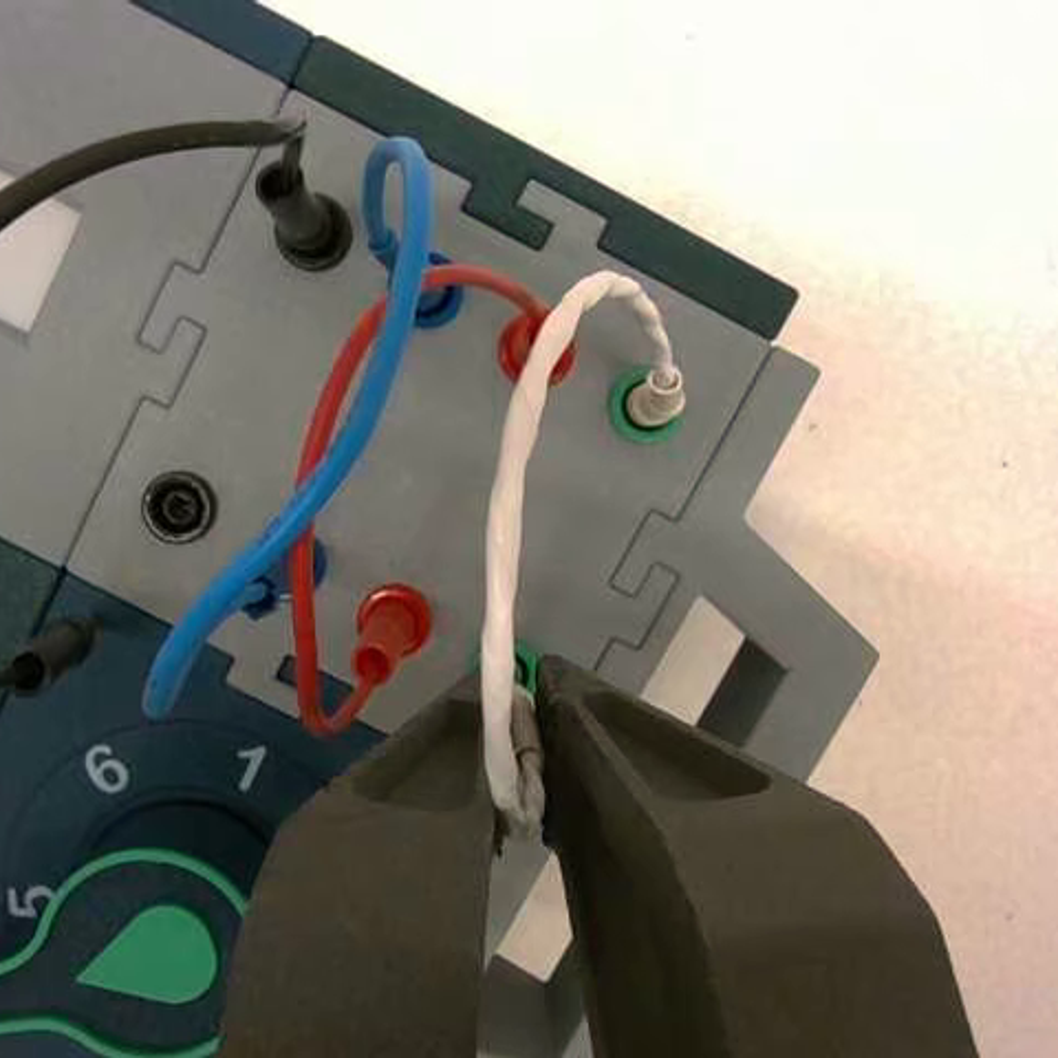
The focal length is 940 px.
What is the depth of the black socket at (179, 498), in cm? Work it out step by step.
Real span ≈ 1.4 cm
Opposite edges: (179, 470), (179, 543)
Apparent span = 543 - 470 = 73 px
Depth = focal length * real span / apparent span = 940 * 1.4 / 73 = 18.0 cm
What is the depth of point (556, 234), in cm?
17.0
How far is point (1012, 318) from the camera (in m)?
0.252
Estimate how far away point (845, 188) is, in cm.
24.8
